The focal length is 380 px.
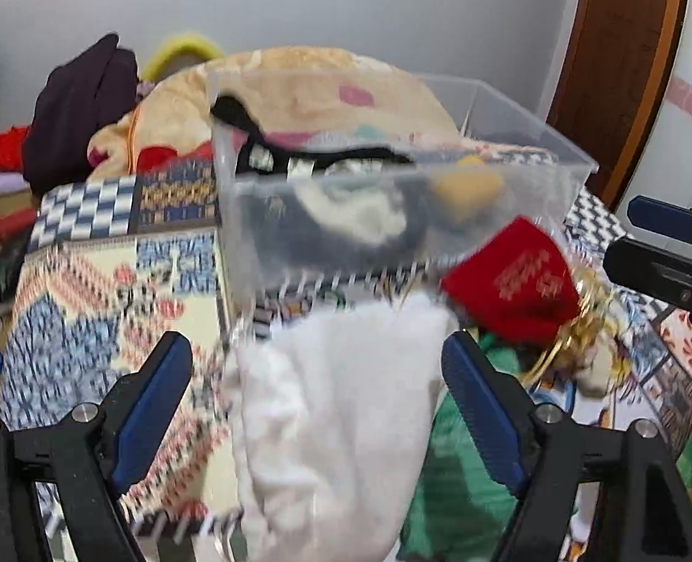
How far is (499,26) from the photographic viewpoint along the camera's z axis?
155.9 cm

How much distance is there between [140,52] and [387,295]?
152.5cm

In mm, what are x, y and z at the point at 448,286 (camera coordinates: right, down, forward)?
(51, 3, 183)

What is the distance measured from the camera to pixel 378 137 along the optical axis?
0.323m

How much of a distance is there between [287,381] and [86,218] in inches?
8.10

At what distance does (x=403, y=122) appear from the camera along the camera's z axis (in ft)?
1.052

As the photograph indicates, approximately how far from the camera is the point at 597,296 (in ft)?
0.687

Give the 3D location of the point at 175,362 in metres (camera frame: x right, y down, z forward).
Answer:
(-0.047, 0.024, 0.096)

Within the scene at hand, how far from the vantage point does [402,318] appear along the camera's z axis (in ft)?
0.491

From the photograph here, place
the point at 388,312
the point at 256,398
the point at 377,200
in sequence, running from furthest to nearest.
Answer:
the point at 377,200, the point at 388,312, the point at 256,398

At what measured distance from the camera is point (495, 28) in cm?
156.6

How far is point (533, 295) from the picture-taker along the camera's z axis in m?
0.168

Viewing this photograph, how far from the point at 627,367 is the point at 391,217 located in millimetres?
174

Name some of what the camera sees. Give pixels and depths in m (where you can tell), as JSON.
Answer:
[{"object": "dark garment", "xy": [80, 112], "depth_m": 0.556}, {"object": "clear plastic bin", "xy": [530, 136]}, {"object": "red pouch", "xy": [511, 276], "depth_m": 0.178}, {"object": "white drawstring pouch", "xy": [335, 428], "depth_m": 0.113}]

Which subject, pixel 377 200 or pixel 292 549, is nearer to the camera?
pixel 292 549

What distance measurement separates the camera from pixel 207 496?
12.6cm

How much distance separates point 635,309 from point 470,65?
6.320 ft

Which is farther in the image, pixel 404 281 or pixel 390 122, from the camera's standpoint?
pixel 390 122
